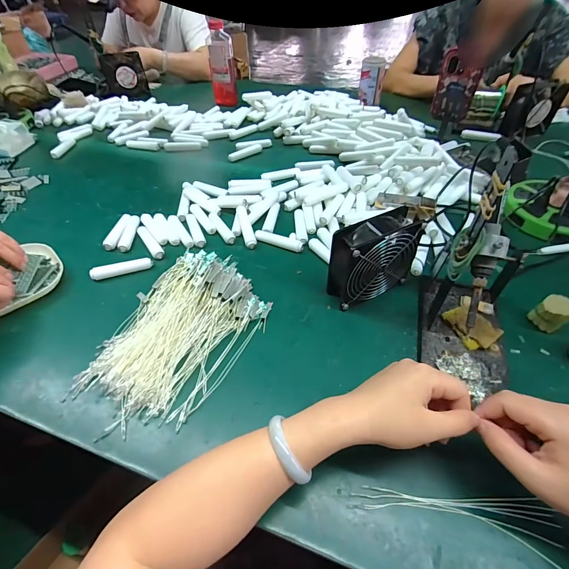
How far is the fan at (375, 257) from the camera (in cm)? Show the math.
Edges: (327, 273), (423, 234)
Physical size parallel to the image plane ≈ 14.2 cm
Size in pixels = √((423 − 327)² + (273 − 234)²) = 104 px
Focal length ≈ 320 px
Distance from the camera = focal length × physical size / size in pixels = 320 × 14.2 / 104 = 43.7 cm
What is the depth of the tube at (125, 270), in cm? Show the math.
Edges: (89, 275), (152, 262)
Physical size parallel to the image plane ≈ 10.4 cm
Size in pixels = √((152 − 89)² + (275 − 262)²) = 64 px
Distance from the camera = focal length × physical size / size in pixels = 320 × 10.4 / 64 = 52.0 cm
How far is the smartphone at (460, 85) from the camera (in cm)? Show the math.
Edges: (456, 47), (436, 119)
Physical size parallel to the image plane ≈ 16.7 cm
Size in pixels = √((456 − 436)² + (119 − 47)²) = 75 px
Distance from the camera = focal length × physical size / size in pixels = 320 × 16.7 / 75 = 71.3 cm
